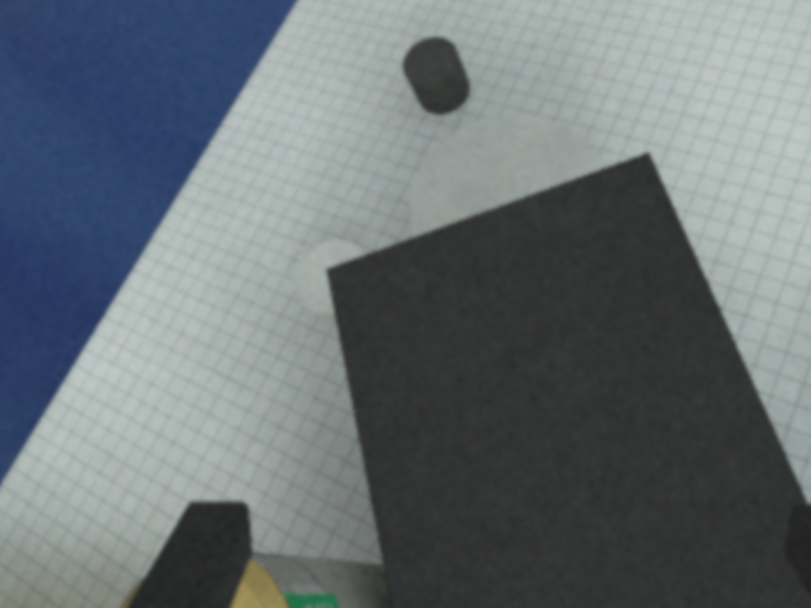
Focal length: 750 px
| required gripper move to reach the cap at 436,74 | Left 1.9 cm, up 6.1 cm, forward 27.0 cm. |
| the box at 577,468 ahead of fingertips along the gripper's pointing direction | 9.2 cm. |
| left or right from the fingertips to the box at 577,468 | Right. |
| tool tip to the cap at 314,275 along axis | 23.6 cm. |
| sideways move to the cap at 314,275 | Left 7.6 cm. |
